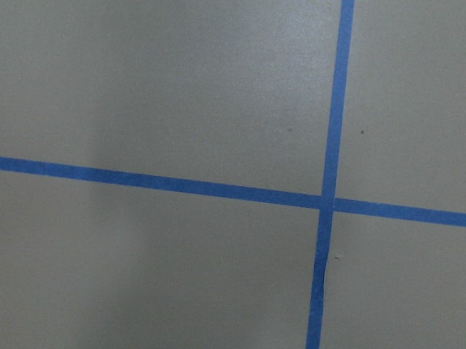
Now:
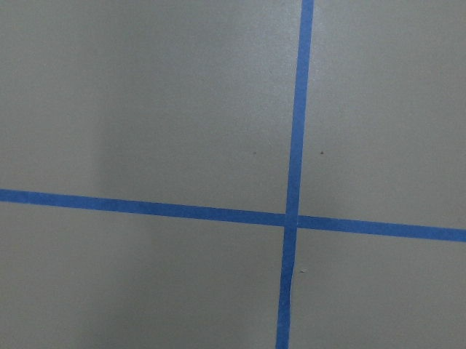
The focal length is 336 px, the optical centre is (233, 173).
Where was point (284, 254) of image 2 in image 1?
[318, 239]
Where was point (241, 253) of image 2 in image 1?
[273, 236]
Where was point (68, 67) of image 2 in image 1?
[90, 30]
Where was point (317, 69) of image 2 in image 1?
[359, 42]
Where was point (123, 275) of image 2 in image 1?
[146, 255]
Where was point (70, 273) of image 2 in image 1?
[90, 252]
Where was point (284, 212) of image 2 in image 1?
[320, 194]
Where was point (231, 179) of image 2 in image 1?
[264, 157]
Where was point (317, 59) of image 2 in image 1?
[360, 31]
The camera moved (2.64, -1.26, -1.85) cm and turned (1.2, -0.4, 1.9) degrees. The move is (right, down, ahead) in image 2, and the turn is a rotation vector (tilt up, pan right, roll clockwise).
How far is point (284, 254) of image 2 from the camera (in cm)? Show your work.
Same point in image 1: (318, 239)
Lens distortion: small
Corrected for the turn = (318, 239) rotated by (-1.2, 0.4, -1.9) degrees = (323, 244)
Disparity in x = 323 − 284 = 39 px
Pixels from centre = 323 − 233 = 90 px
Depth = (focal length × move right − pixels from centre × move ahead) / disparity = (336 × 2.64 − 90 × (-1.85)) / 39 = (887.04 − (-166.5)) / 39 = 1053.54 / 39 = 27.0 cm
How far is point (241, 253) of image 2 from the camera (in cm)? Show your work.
Same point in image 1: (273, 236)
Lens distortion: small
Corrected for the turn = (273, 236) rotated by (-1.2, 0.4, -1.9) degrees = (278, 242)
Disparity in x = 278 − 241 = 37 px
Pixels from centre = 278 − 233 = 45 px
Depth = (focal length × move right − pixels from centre × move ahead) / disparity = (336 × 2.64 − 45 × (-1.85)) / 37 = (887.04 − (-83.25)) / 37 = 970.29 / 37 = 26.2 cm
